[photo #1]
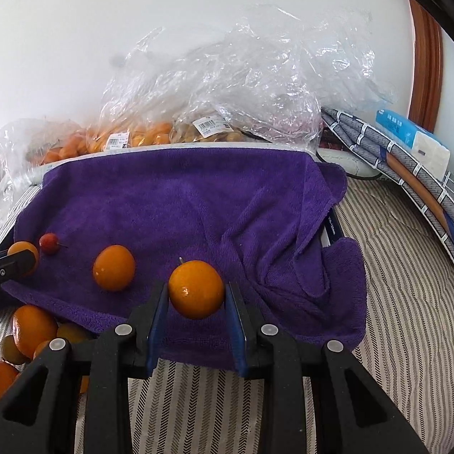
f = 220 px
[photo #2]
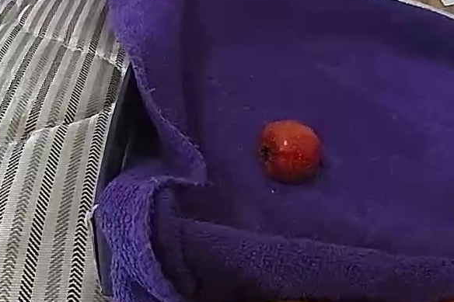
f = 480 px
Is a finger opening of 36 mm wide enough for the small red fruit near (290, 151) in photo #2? yes
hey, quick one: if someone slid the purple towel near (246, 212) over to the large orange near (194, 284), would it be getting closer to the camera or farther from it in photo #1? closer
